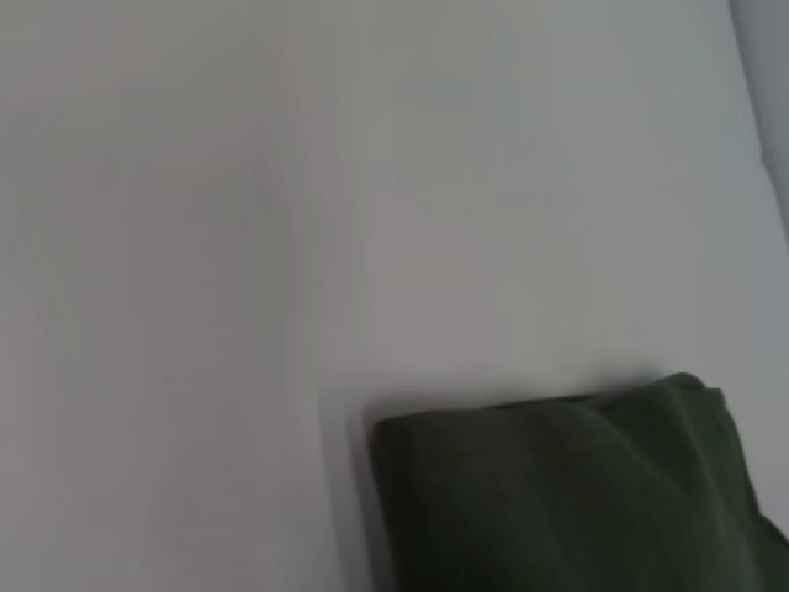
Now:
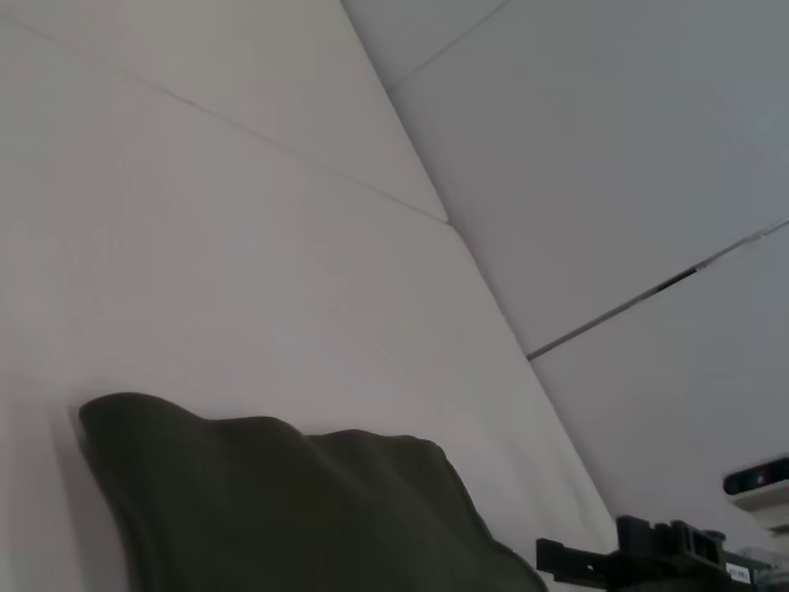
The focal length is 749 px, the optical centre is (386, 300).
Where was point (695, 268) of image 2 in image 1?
out of view
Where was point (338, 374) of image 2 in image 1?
[635, 288]
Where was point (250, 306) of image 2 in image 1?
[567, 181]
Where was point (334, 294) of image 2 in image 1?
[645, 197]
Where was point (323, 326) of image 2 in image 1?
[630, 229]
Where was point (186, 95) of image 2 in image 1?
out of view
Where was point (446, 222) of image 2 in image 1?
[761, 158]
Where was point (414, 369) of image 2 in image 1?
[705, 310]
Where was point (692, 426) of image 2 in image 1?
out of view
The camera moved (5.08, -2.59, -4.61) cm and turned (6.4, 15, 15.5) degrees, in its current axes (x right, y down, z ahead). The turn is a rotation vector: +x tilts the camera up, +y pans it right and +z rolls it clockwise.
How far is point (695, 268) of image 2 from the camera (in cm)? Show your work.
In image 1: out of view, so can't triangulate
Depth by eye: about 73.5 cm
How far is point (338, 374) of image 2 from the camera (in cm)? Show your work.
In image 1: (635, 288)
Lens distortion: small
With the camera's turn undone = (635, 288) rotated by (-6.4, -15, -15.5) degrees = (432, 333)
Parallax in x = 432 - 338 = 94 px
Pixels from centre = 432 - 386 = 46 px
Depth = (focal length * move right - pixels from centre * move ahead) / parallax = (749 * 5.08 - 46 * (-4.61)) / 94 = (3804.92 - (-212.06)) / 94 = 4016.98 / 94 = 42.7 cm
